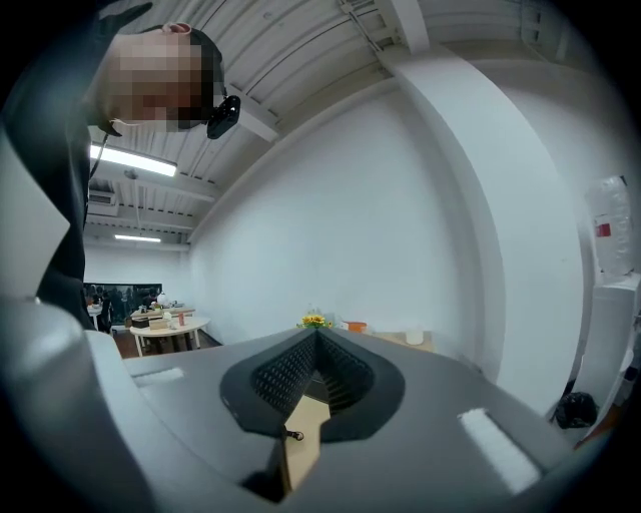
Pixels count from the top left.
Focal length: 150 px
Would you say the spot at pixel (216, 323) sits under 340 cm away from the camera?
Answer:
Yes.
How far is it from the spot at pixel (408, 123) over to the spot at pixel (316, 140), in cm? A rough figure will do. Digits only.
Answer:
78
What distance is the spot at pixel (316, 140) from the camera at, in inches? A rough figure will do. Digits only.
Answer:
47
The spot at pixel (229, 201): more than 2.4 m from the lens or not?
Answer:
No.
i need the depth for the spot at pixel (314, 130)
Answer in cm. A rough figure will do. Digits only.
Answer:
120
